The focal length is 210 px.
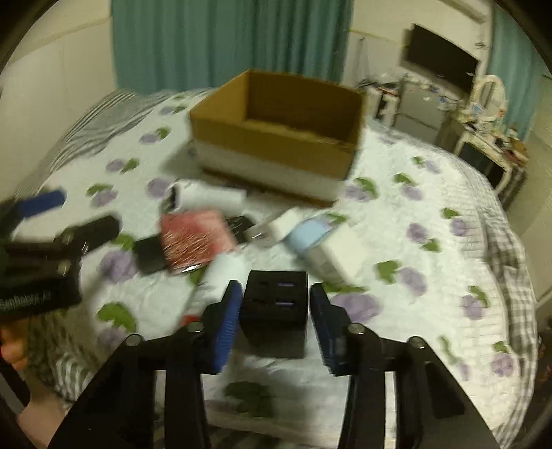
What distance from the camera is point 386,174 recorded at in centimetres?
34.1

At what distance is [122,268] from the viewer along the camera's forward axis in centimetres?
17.0

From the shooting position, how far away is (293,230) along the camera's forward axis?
238 mm

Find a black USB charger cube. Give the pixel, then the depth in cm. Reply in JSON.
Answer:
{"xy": [276, 311], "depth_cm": 10.3}

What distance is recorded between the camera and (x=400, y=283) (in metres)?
0.199

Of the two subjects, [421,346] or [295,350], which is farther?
[295,350]

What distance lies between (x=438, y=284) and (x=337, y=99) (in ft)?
1.077

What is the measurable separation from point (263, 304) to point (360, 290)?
0.121 metres

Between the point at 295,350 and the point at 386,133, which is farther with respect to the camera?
the point at 386,133

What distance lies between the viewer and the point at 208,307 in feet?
0.306

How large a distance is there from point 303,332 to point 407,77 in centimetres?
207.1

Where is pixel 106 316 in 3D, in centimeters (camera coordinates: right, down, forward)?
(-15.3, 7.6, 13.6)

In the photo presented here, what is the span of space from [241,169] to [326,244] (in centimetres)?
15.3

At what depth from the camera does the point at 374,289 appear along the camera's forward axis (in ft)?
0.626

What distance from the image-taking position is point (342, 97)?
0.299m

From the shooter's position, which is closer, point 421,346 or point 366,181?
point 421,346

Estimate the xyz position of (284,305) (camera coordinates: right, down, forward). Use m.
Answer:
(0.004, 0.038, 0.106)

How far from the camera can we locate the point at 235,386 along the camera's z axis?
112 millimetres
